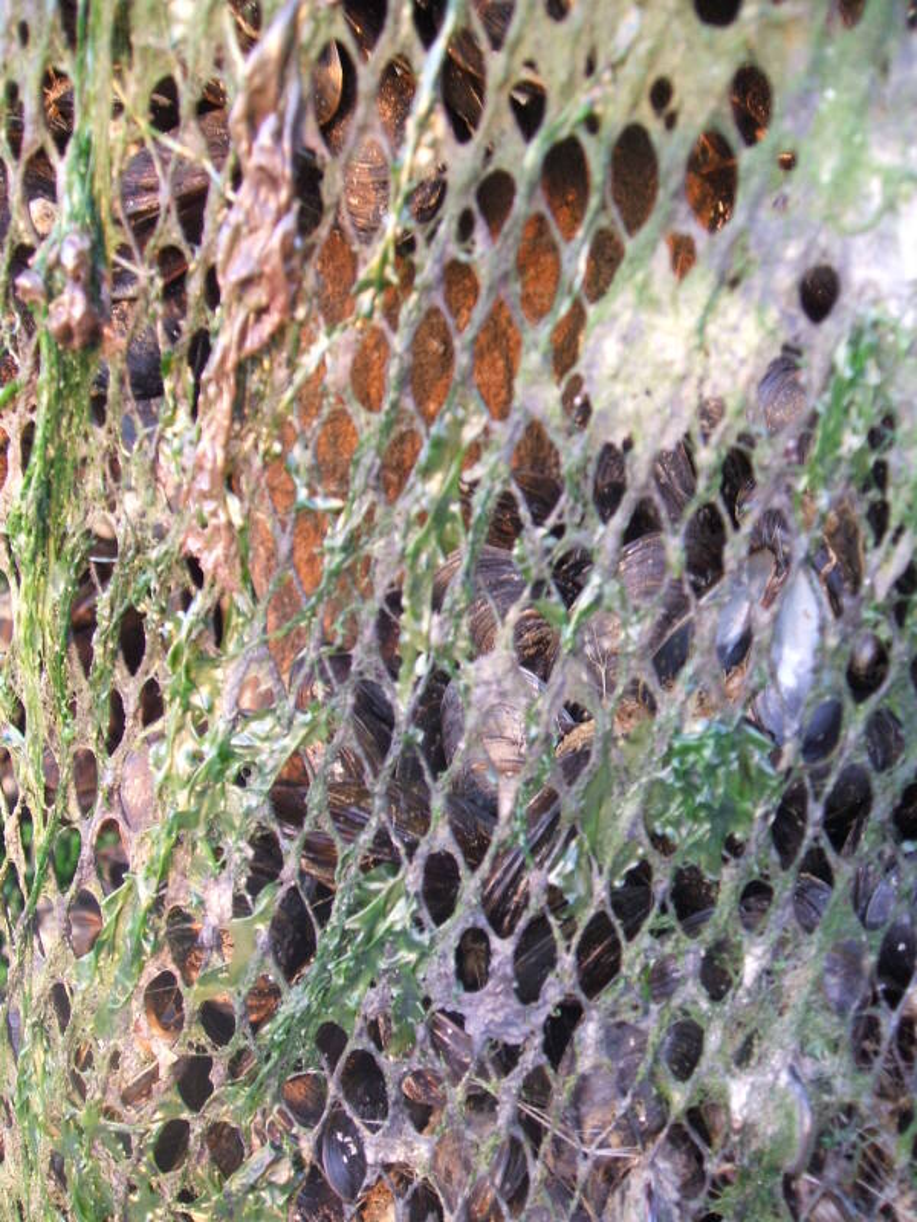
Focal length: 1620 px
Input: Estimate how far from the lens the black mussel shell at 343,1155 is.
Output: 447 mm
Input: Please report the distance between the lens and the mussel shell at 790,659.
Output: 418 mm
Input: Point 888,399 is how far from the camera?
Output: 347 mm
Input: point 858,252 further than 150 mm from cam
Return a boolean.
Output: True
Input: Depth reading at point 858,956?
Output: 391 mm
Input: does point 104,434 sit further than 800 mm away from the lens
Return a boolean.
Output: False
